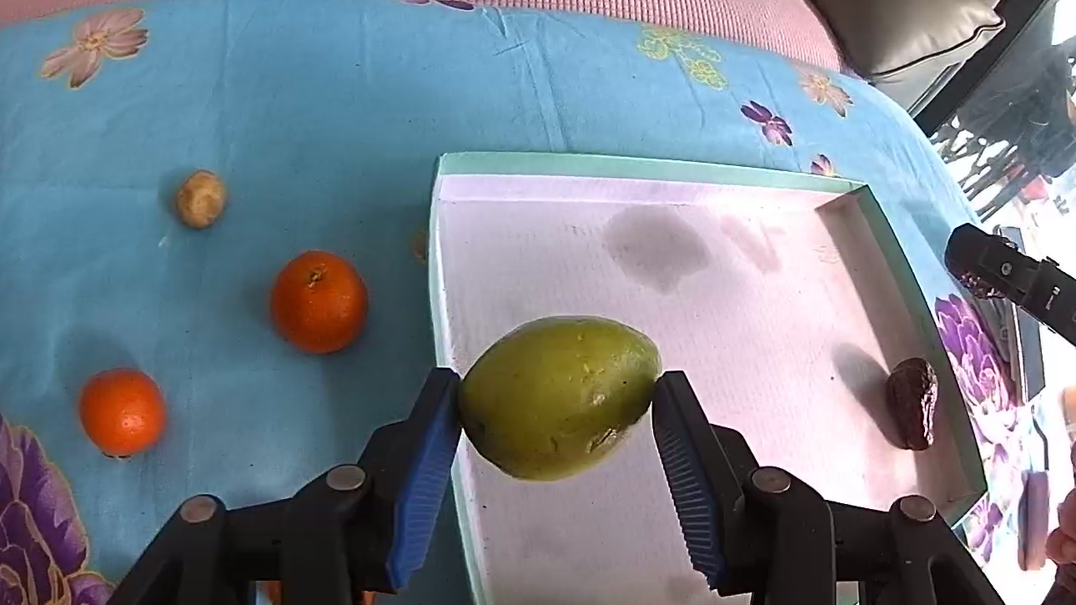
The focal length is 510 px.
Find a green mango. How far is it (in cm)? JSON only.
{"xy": [554, 394], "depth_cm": 10.5}
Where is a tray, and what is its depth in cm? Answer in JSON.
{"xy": [772, 284], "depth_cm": 27.1}
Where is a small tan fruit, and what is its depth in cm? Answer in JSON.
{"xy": [202, 198], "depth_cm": 18.4}
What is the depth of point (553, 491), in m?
0.179
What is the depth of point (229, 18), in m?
0.259
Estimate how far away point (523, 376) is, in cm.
10.7
